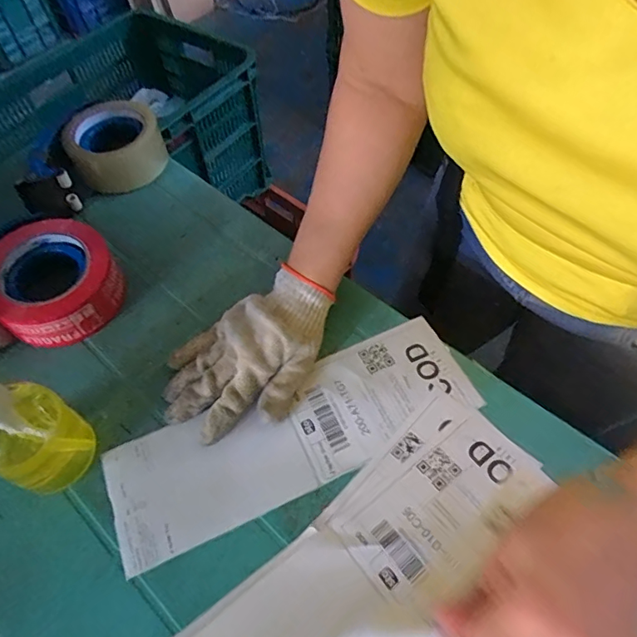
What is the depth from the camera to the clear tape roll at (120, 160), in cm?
57.4
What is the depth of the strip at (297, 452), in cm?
40.2
